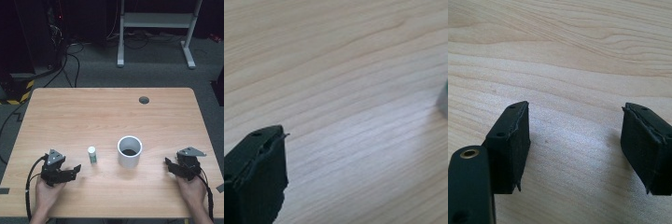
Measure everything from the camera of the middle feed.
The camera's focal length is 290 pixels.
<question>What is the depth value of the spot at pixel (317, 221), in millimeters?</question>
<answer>124 mm</answer>
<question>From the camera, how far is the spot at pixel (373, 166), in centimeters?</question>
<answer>14.0 cm</answer>
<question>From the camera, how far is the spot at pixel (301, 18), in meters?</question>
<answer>0.200 m</answer>
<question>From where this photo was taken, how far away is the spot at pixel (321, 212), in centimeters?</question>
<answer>12.7 cm</answer>
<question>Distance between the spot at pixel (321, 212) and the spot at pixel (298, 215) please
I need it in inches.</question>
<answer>0.4 in</answer>
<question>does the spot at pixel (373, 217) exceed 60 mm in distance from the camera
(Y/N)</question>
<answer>Y</answer>
